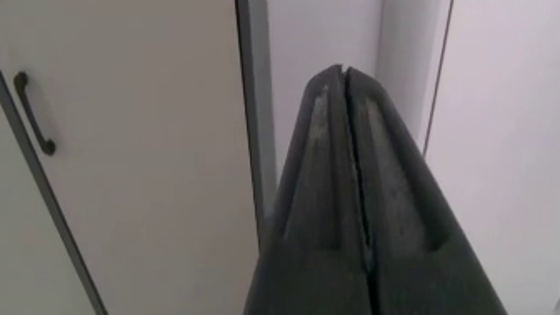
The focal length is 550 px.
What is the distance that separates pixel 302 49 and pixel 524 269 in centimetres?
50.9

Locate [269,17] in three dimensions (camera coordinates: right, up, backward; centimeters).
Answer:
(-1.8, 23.4, -89.2)

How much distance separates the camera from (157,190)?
0.73 meters

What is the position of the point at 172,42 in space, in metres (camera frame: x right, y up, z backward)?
(-0.116, 0.124, -0.582)

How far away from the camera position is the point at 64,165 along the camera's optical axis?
0.70 metres

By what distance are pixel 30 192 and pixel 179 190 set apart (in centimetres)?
19.3

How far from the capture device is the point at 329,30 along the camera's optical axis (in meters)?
0.91

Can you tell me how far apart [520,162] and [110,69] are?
52.7 centimetres

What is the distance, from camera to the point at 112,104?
2.081 feet

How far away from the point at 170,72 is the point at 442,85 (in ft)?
1.03

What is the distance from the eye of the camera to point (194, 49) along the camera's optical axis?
58.9cm

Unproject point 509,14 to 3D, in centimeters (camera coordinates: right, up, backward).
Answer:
(24.4, 15.2, -55.8)

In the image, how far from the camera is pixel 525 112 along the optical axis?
2.136ft

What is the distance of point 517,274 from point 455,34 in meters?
0.47

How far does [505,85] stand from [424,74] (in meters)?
0.10

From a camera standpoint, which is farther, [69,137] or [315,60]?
[315,60]

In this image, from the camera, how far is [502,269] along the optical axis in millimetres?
863

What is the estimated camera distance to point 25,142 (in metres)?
0.67

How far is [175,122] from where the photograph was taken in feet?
2.15

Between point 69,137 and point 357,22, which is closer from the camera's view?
point 69,137
